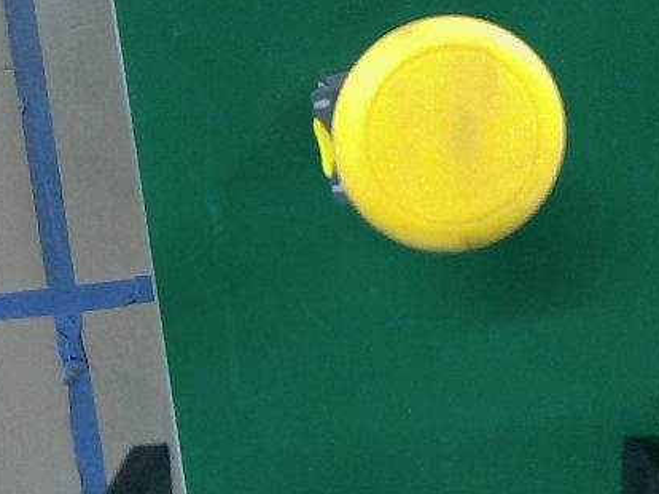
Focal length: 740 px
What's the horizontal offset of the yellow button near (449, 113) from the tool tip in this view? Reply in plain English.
Something like 0.9 centimetres right.

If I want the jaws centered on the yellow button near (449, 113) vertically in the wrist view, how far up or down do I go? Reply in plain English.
Nudge it 7.4 centimetres up.

